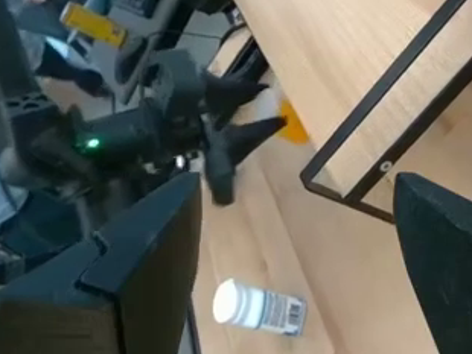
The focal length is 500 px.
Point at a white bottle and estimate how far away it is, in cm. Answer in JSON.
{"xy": [248, 307], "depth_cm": 46.5}
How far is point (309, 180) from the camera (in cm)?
29.0
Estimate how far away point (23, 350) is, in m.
0.040
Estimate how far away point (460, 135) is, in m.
0.432
